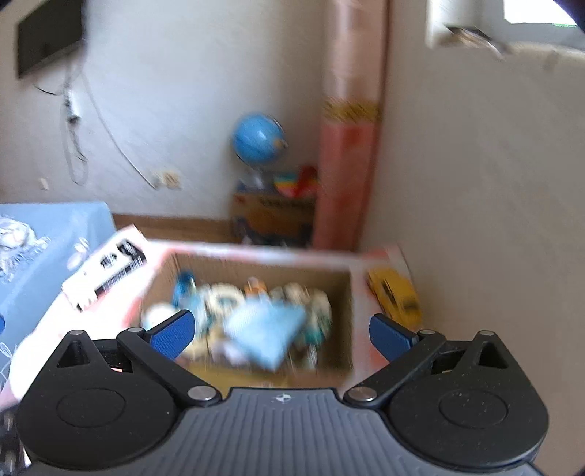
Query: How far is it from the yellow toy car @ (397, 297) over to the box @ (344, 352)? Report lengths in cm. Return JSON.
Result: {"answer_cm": 12.2}
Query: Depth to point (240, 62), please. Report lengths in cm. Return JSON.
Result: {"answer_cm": 90.5}
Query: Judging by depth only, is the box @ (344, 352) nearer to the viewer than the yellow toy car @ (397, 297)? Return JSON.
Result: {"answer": true}
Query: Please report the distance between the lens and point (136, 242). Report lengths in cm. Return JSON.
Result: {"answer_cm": 45.9}
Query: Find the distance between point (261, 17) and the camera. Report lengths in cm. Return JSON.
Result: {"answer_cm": 77.6}
